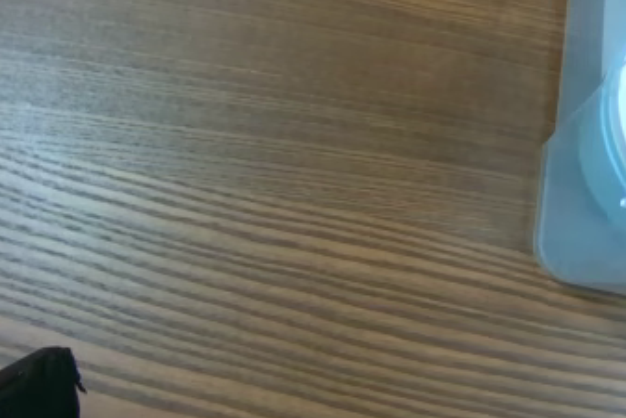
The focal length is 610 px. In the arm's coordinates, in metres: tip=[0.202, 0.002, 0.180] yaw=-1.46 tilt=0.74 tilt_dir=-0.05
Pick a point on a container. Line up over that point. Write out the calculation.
Container: pixel (615, 238)
Where the gripper would land: (309, 347)
Error right in the image ≈ 0.128 m
Error up in the image ≈ 0.046 m
Image right, in the arm's axes = (cos(yaw), sin(yaw)) = (cos(-1.46), sin(-1.46)) = (0.111, -0.994)
Image up, in the arm's axes = (-sin(yaw), cos(yaw)) = (0.994, 0.111)
Move = error right × image right + error up × image up = 0.128 × (0.111, -0.994) + 0.046 × (0.994, 0.111) = (0.060, -0.122) m
Target = tip + move = (0.202, 0.002) + (0.060, -0.122) = (0.262, -0.120) m
Distance to move = √(0.060² + (-0.122)²) = 0.136 m
Already lined up (within 0.02 m)? 0.136 ≥ 0.02, so no
